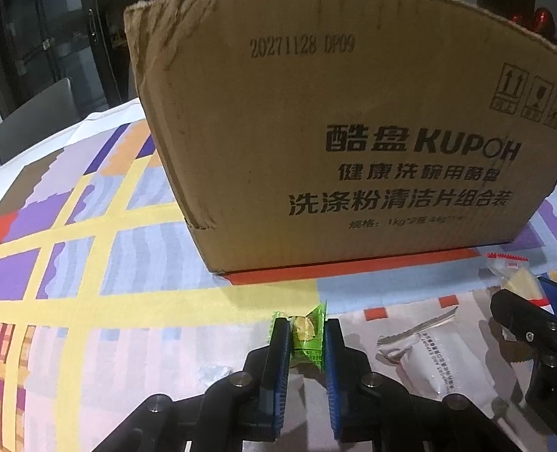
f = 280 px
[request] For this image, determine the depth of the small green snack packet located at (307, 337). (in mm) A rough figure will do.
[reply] About 107 mm.
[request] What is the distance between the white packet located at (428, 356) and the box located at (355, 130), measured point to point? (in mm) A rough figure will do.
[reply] About 100 mm.
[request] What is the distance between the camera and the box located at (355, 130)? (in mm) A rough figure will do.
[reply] About 99 mm.
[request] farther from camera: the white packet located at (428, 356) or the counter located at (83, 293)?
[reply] The counter.
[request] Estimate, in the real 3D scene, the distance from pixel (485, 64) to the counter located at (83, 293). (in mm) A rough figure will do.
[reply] About 273 mm.
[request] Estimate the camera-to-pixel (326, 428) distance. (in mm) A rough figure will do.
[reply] About 106 mm.
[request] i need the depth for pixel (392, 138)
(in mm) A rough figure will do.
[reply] About 101 mm.
